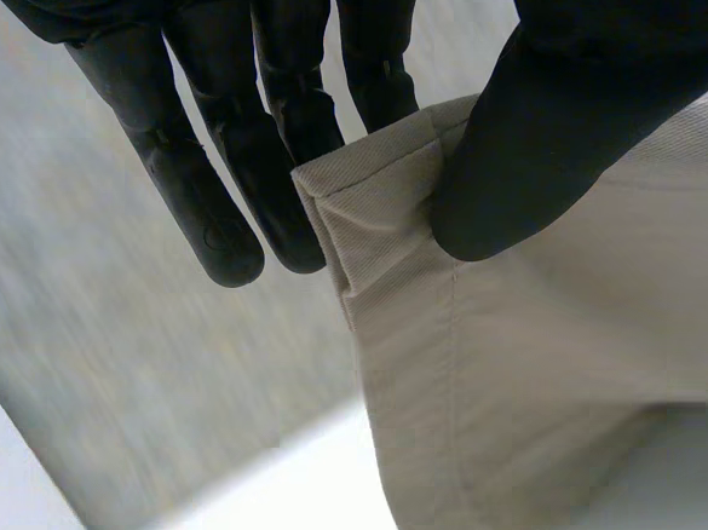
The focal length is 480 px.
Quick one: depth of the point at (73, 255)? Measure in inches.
That's 22.4 inches.
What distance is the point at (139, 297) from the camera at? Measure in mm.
Roughly 583 millimetres.
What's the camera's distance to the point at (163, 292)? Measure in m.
Estimated at 0.588 metres.
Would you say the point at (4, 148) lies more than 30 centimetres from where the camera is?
yep
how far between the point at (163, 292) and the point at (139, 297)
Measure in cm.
It's about 2.9 centimetres.
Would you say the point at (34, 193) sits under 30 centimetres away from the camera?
nope
